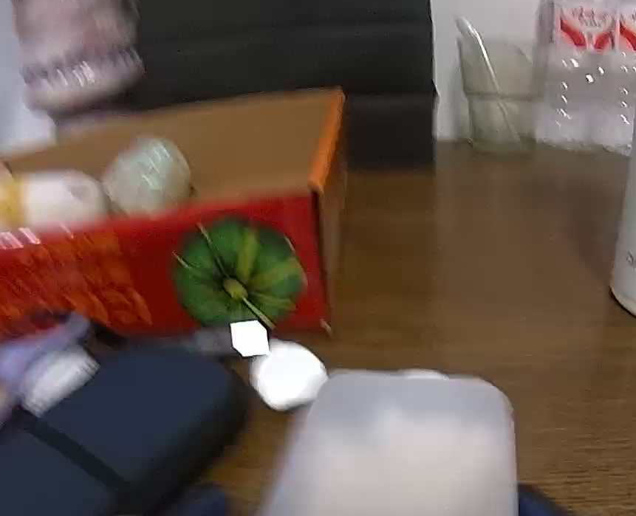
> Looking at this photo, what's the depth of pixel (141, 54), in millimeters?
451 millimeters.
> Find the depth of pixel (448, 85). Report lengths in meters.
0.517 meters.
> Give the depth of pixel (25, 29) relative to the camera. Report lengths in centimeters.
43.6 centimeters.
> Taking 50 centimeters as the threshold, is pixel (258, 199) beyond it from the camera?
No.
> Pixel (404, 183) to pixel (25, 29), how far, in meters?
0.381 meters.
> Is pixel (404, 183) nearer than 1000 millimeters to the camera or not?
Yes.
